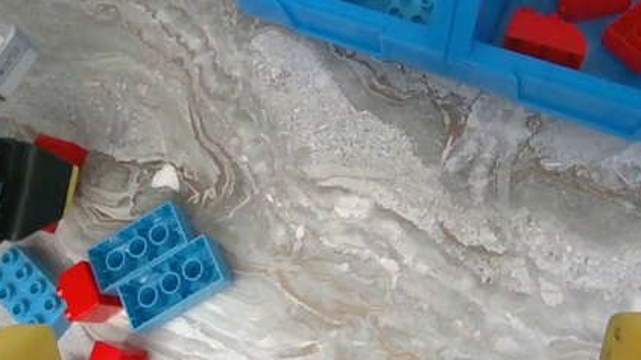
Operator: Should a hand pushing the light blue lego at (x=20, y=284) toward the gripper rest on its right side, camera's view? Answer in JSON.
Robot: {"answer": "no"}
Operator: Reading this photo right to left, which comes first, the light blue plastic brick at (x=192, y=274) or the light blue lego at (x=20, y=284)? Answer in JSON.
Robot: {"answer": "the light blue plastic brick"}
